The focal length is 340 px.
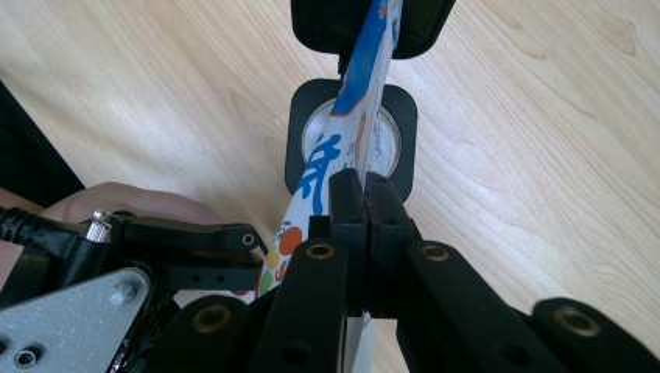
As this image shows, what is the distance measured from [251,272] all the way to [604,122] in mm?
312

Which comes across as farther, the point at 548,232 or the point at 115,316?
the point at 548,232

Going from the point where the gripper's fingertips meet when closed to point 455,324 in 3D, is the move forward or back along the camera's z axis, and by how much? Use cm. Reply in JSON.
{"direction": "back", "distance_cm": 5.9}

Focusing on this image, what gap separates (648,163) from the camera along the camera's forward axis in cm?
28.3

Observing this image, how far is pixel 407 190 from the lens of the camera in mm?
195

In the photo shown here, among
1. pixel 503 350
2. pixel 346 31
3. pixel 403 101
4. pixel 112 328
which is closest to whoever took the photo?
pixel 503 350

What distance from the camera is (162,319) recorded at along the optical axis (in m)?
0.134

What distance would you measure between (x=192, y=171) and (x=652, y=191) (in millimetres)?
382

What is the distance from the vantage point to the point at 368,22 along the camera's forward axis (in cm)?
15.4

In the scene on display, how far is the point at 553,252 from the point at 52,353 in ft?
1.050

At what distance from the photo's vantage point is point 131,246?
0.137 m

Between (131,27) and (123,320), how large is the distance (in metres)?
0.267

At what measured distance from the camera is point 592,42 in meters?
0.286

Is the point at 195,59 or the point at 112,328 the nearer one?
the point at 112,328

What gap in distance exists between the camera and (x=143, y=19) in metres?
0.276

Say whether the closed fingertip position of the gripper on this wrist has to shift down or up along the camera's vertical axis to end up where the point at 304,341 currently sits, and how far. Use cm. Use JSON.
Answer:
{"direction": "down", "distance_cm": 1.6}

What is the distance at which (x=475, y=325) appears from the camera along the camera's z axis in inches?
2.10

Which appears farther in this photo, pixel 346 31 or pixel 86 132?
pixel 86 132

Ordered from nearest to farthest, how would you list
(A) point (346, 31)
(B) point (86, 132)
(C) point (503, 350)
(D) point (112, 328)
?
(C) point (503, 350), (D) point (112, 328), (A) point (346, 31), (B) point (86, 132)

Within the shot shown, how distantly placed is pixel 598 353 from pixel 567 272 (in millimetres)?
280

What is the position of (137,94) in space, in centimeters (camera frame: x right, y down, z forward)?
(-15.6, -7.5, 27.4)

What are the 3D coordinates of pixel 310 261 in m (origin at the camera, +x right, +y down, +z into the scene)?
(-0.004, 0.016, 0.070)

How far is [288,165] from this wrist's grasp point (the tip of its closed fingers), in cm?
8.8

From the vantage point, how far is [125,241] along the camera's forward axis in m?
0.134

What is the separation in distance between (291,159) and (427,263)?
5.23 inches

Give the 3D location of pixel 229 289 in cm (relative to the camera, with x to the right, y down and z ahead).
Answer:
(-4.4, 4.6, 14.9)

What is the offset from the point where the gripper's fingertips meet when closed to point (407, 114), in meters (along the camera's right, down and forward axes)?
(0.036, -0.048, 0.084)
